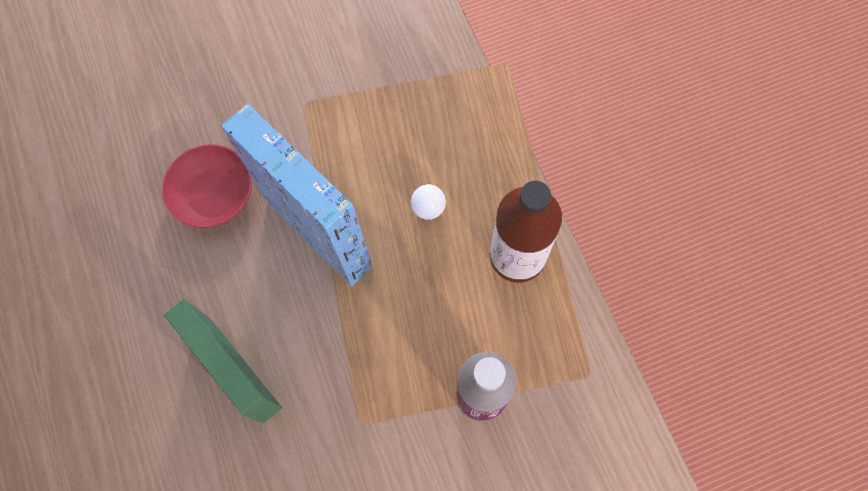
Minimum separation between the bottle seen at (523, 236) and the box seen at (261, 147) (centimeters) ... 14
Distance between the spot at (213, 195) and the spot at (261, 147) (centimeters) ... 24
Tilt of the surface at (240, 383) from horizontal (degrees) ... 0
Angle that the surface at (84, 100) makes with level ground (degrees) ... 0
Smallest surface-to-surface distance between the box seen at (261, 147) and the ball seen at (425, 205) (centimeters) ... 8
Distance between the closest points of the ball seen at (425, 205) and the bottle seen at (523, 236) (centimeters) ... 7
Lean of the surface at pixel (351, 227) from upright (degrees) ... 0
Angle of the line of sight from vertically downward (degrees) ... 18
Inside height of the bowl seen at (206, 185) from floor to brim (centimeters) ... 3
